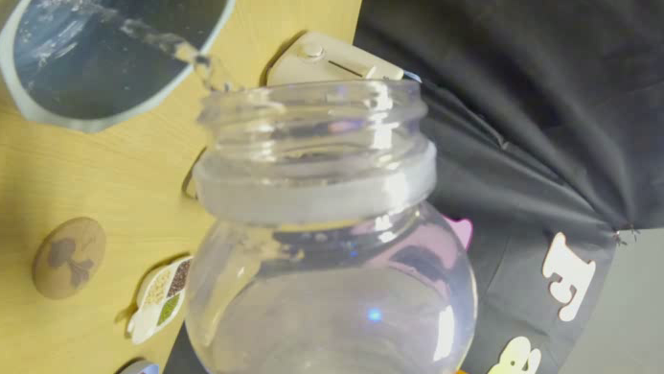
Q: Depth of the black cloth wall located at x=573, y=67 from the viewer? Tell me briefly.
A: Estimated at 0.627 m.
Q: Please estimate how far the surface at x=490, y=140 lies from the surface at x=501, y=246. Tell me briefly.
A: I get 0.421 m.
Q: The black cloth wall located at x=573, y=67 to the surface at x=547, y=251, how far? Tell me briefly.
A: Best guess: 0.725 m.
